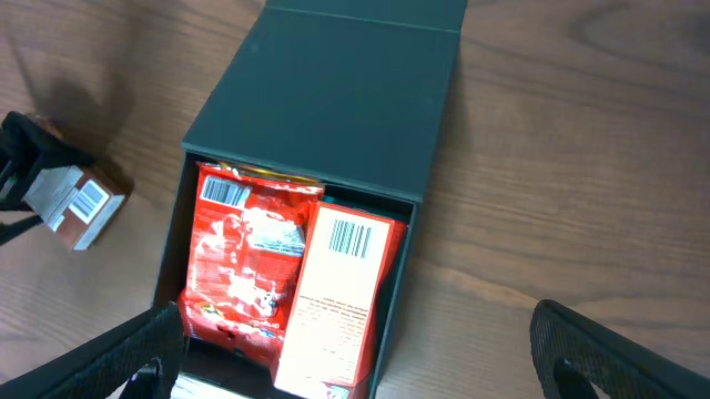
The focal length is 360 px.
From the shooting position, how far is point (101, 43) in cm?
41.0

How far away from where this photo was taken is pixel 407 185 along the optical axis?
26.4 cm

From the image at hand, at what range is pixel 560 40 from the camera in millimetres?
322

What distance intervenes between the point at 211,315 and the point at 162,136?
202 mm

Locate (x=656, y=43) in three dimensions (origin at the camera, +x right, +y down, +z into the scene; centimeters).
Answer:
(26.4, -13.3, 30.9)

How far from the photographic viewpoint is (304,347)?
0.853ft

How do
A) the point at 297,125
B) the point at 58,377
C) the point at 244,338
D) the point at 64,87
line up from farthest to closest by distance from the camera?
the point at 64,87 > the point at 244,338 > the point at 297,125 > the point at 58,377

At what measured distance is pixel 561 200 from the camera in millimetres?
317

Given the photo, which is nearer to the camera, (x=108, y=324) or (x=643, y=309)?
(x=643, y=309)

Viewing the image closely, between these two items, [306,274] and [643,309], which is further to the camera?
[643,309]

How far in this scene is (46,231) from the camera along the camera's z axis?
16.29 inches

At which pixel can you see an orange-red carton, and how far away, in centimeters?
[338,299], 25.5 centimeters

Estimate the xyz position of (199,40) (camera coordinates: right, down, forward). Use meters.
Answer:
(-0.165, -0.171, 0.388)

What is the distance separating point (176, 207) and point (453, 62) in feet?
0.904

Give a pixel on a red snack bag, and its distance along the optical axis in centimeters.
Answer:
(250, 261), 30.1 centimeters

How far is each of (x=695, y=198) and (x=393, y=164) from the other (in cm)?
25.8

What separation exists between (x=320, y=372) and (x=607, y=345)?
226 mm

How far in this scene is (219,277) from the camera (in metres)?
0.303

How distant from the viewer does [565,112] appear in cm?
31.9
